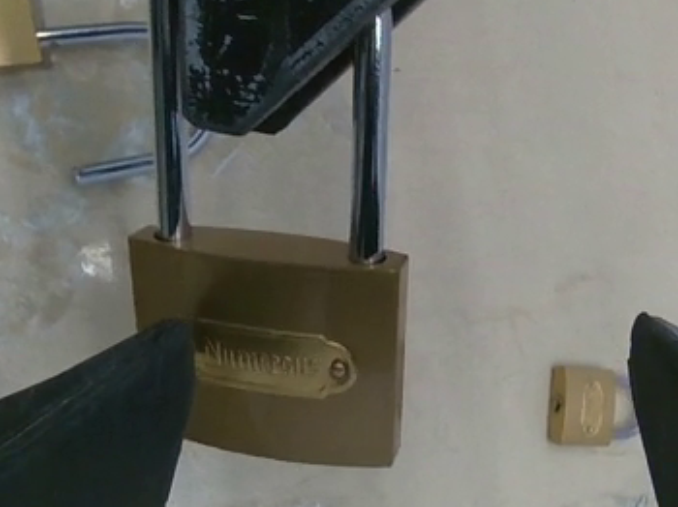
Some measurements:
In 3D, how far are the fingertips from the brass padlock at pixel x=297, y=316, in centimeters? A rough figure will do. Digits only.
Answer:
2
